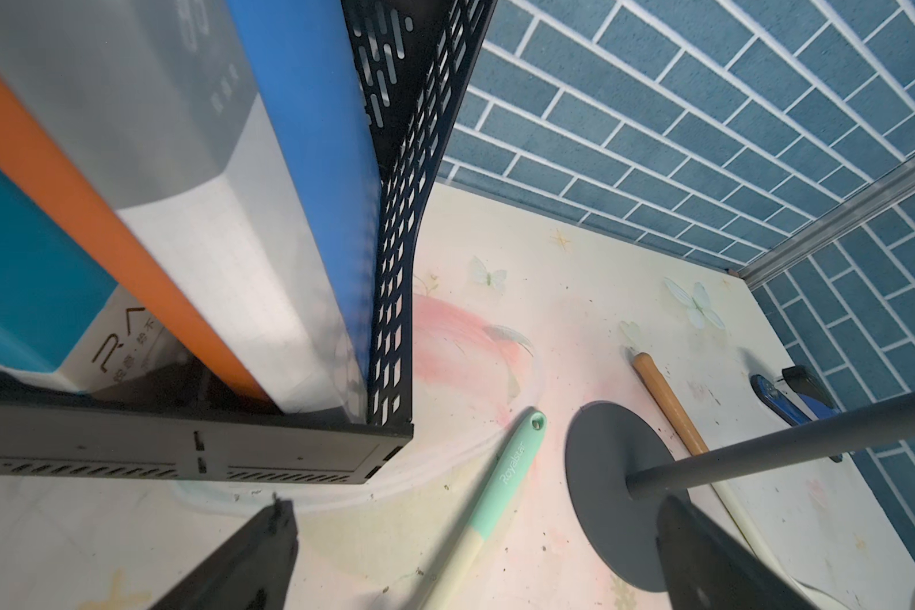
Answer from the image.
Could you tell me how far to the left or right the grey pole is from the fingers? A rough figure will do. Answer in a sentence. It comes to 190 mm to the right.
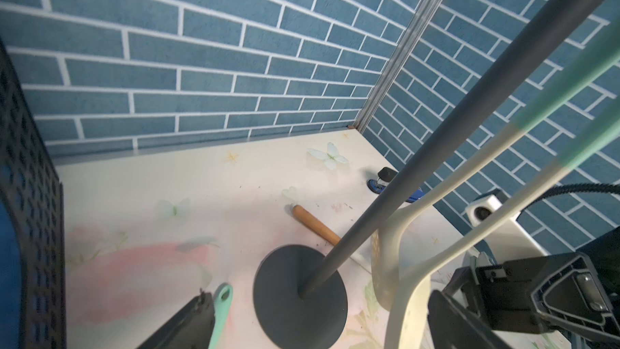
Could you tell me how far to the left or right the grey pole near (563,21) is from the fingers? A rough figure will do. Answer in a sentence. It comes to 112 mm to the right.
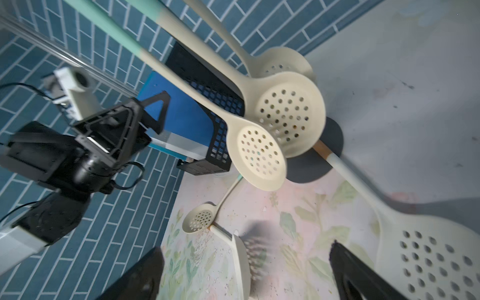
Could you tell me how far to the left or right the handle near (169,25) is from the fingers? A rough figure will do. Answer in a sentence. It comes to 72 mm to the left.
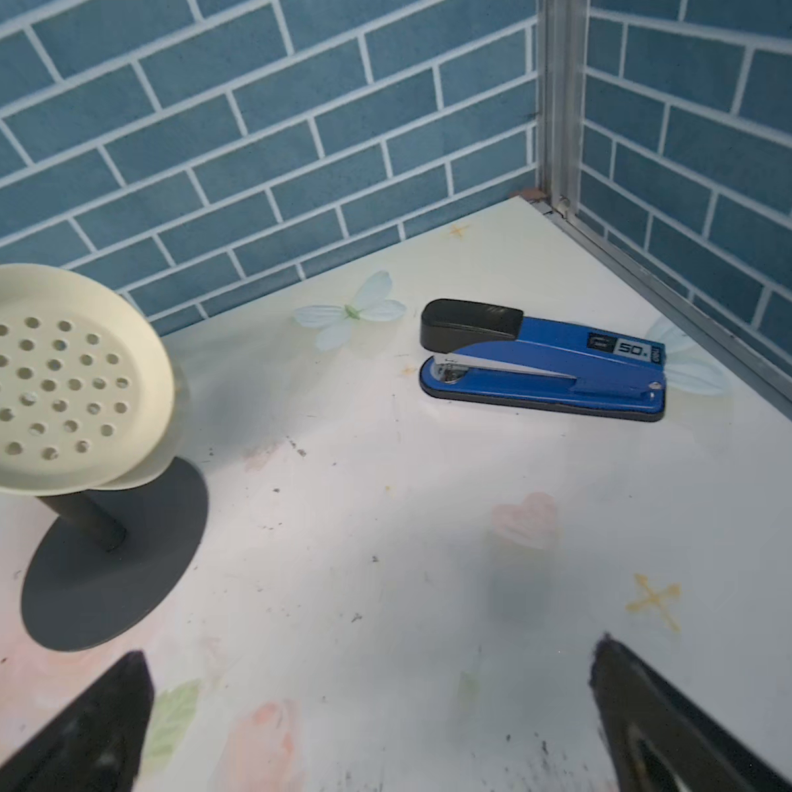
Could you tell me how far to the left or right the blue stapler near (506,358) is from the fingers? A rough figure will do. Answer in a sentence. It comes to 95 mm to the right.
